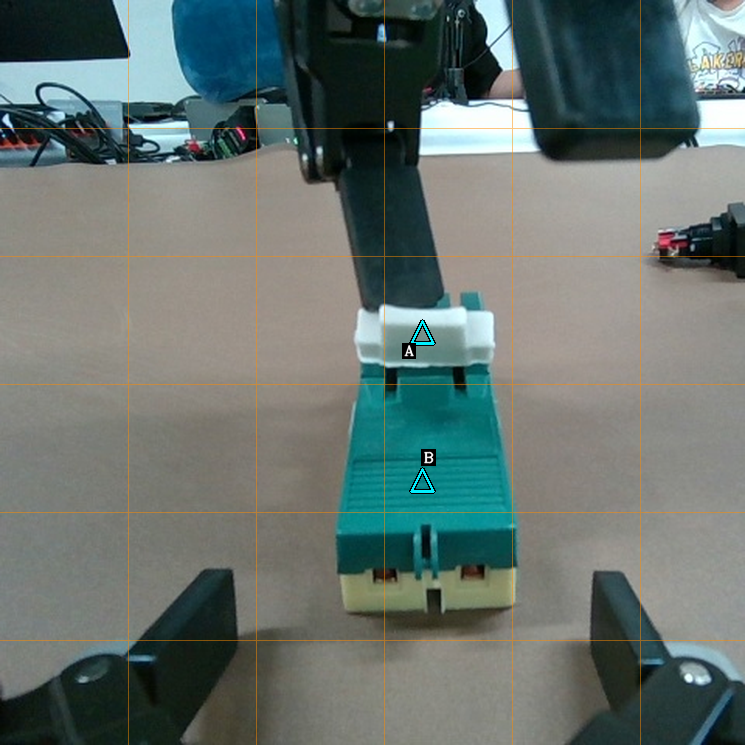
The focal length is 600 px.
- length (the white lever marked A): 0.04 m
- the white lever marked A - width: 0.02 m
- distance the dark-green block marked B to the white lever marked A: 0.05 m
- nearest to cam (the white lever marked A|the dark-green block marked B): the dark-green block
